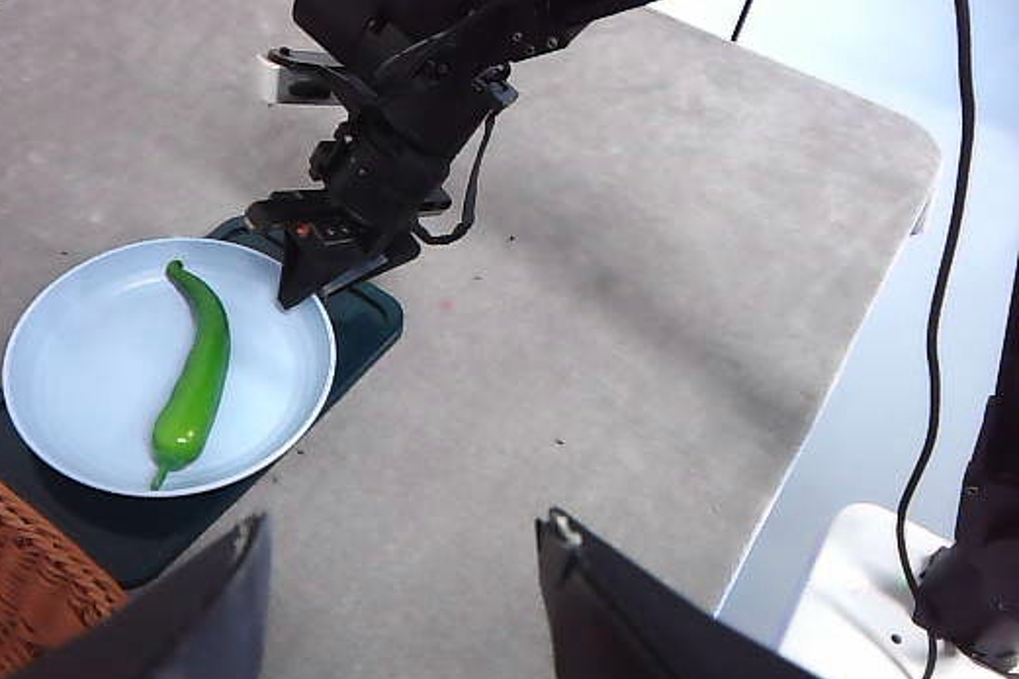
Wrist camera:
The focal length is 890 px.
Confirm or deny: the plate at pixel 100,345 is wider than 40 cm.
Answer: No
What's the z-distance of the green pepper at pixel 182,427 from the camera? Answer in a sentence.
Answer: The camera sees the green pepper at pixel 182,427 at a depth of 52.4 cm.
